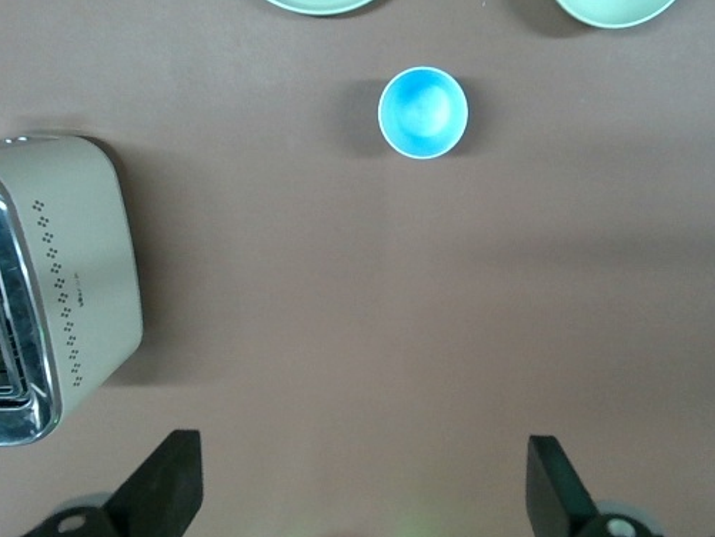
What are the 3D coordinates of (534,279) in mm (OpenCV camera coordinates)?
(193, 11, 590)

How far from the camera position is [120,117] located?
0.579m

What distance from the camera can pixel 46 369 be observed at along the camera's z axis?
0.477m

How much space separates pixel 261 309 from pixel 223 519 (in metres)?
0.298

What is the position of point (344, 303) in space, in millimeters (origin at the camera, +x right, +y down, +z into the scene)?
(-13, 38, 619)

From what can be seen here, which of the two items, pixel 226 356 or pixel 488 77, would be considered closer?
pixel 488 77

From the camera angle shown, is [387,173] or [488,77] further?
[387,173]

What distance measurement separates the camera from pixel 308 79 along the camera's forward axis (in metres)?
0.551

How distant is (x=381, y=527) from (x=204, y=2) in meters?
0.638

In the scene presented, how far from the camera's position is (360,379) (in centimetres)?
64.7

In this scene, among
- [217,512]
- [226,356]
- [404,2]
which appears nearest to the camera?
[404,2]

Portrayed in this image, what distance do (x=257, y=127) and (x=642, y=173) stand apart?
0.399m

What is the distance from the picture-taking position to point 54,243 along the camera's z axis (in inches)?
18.86

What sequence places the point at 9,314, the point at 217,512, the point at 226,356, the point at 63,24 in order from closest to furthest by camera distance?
the point at 9,314 < the point at 63,24 < the point at 226,356 < the point at 217,512

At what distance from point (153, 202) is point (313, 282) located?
189mm

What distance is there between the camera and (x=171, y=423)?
2.257ft

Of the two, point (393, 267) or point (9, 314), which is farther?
point (393, 267)

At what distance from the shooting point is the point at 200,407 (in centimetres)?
67.7

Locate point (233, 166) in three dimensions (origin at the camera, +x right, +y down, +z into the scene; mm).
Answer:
(-128, -107, 584)

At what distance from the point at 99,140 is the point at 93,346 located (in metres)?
0.212

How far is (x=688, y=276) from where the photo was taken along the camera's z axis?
57.3cm

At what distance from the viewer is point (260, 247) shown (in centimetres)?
60.9

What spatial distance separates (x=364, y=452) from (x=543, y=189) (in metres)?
0.374
